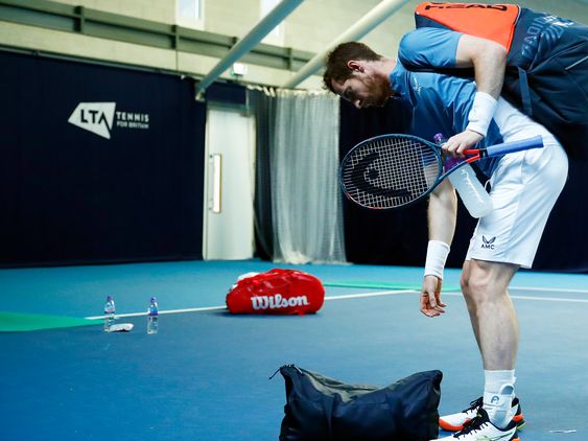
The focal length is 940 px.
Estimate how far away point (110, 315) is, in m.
5.625
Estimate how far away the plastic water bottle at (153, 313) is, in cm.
552.3
